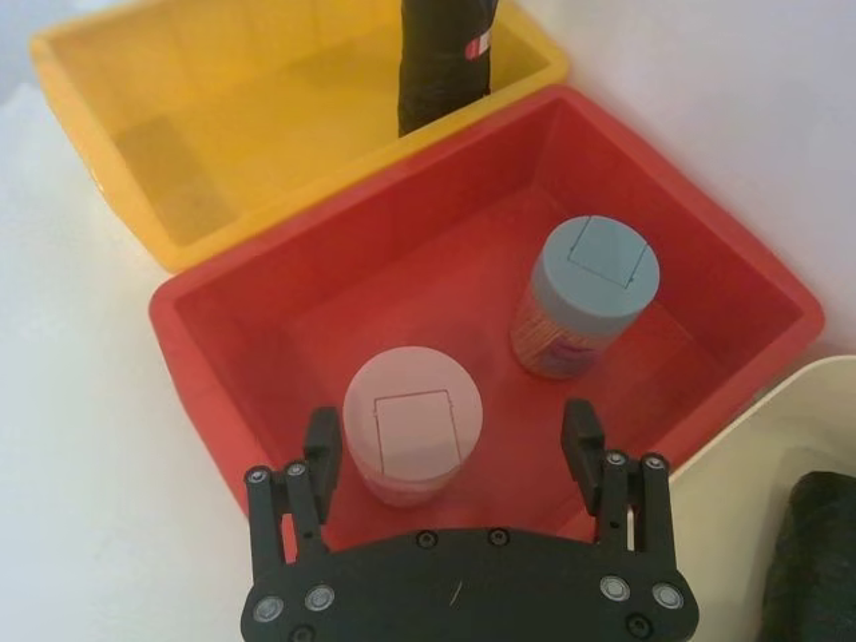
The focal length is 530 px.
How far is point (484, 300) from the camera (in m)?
0.29
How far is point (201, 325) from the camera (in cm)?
22.8
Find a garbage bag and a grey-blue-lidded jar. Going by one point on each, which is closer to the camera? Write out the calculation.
Garbage bag: pixel (448, 55), depth ≈ 25.3 cm
Grey-blue-lidded jar: pixel (595, 286), depth ≈ 20.9 cm
Comparison: 20.9 < 25.3
Answer: grey-blue-lidded jar
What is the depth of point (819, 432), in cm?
25.2
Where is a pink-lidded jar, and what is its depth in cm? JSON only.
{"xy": [412, 425], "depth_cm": 18.0}
